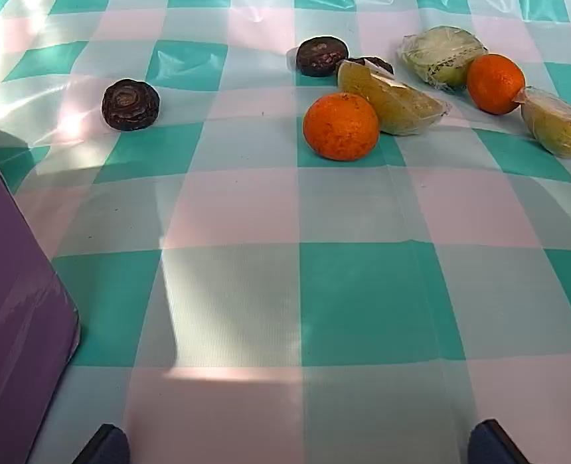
What distance separates the checked tablecloth seen at <302, 290> from the camera? A rough figure will do.
Answer:
About 15 centimeters from the camera.
Tell me how far into the scene the surface at <399, 249> sits, measured from the camera. A rough figure will do.
Answer:
The camera is 16 centimeters from the surface at <399, 249>.
The surface at <253, 263> — depth? A rough figure will do.
Answer:
That's 16 centimeters.
For the log: distance between the surface at <399, 249> and the checked tablecloth seen at <302, 290>? A rough figure will do.
Answer:
Around 4 centimeters.
what depth is the surface at <542, 333> at
A rough figure will do.
Answer:
It's roughly 13 centimeters from the lens.
